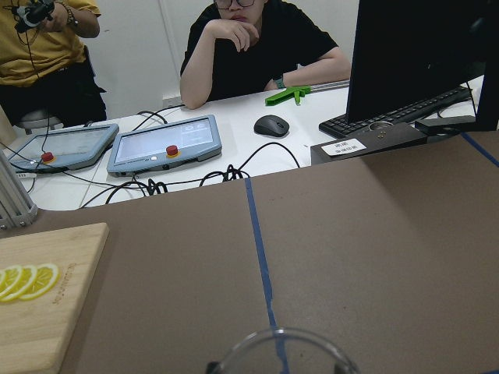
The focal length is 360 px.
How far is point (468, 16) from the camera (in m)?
0.661
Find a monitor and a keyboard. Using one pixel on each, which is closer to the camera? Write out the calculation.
Monitor: at (418, 48), depth ≈ 65.0 cm
Keyboard: at (337, 126), depth ≈ 94.1 cm
Depths: 65.0 < 94.1
Closer: monitor
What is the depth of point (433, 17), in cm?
62.5
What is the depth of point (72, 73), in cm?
146.7
